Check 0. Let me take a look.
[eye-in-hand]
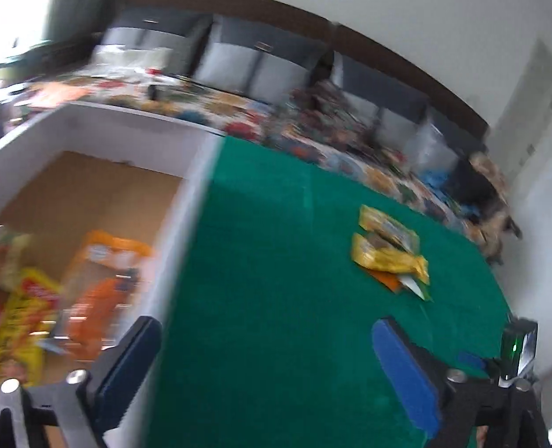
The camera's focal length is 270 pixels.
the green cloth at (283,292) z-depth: 36.5 centimeters
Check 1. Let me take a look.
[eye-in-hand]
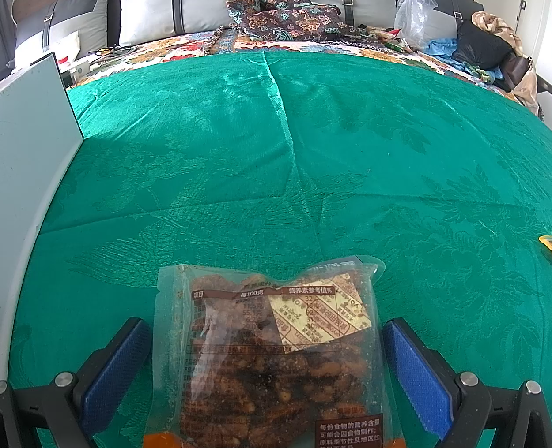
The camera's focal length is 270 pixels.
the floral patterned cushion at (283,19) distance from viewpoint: 70.4 centimeters
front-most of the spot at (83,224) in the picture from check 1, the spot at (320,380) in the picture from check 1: the spot at (320,380) in the picture from check 1
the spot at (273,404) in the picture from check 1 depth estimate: 7.1 centimeters
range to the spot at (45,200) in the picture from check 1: 14.9 centimeters
